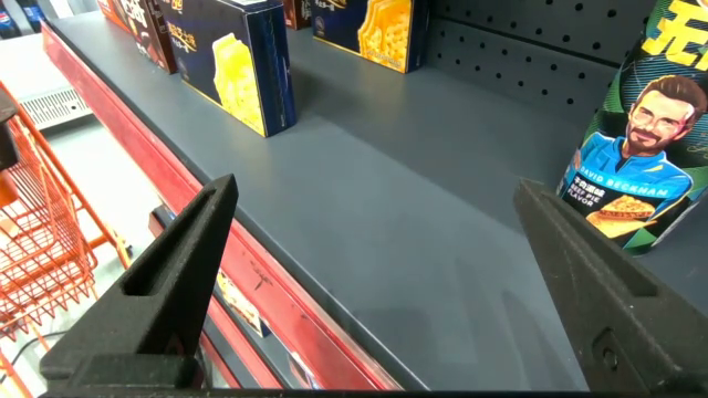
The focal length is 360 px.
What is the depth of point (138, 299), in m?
0.074
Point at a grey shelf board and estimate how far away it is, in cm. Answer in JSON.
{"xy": [377, 187], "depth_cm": 29.0}
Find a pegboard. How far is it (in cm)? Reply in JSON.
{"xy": [551, 79], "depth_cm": 36.3}
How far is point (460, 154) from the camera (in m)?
0.322
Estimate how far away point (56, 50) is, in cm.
49.9
